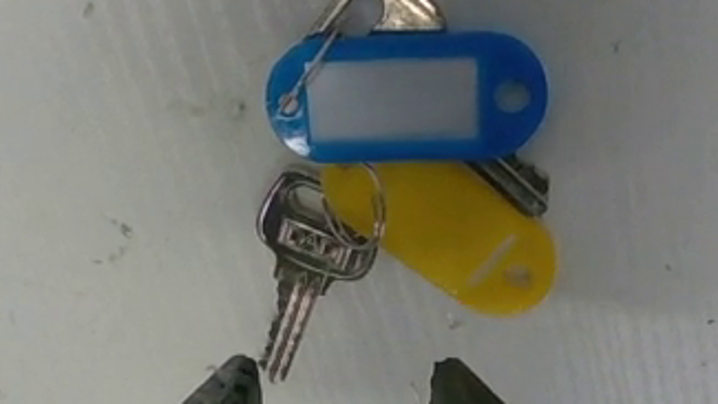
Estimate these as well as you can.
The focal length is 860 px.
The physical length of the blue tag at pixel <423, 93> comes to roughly 4.8 cm.
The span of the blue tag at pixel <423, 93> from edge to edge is 2.1 cm.
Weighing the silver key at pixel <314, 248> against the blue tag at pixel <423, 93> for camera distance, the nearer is the blue tag.
